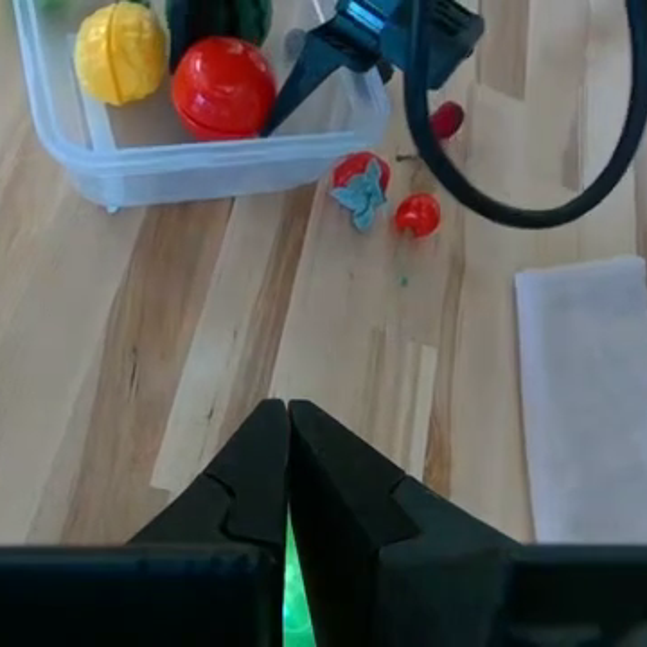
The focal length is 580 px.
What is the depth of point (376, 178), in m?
0.333
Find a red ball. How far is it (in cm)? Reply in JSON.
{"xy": [225, 78], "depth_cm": 30.2}
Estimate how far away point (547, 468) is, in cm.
30.7
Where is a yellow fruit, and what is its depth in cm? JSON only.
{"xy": [121, 44], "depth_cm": 30.4}
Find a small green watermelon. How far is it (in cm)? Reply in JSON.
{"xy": [193, 27], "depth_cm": 31.5}
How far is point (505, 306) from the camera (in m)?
0.341
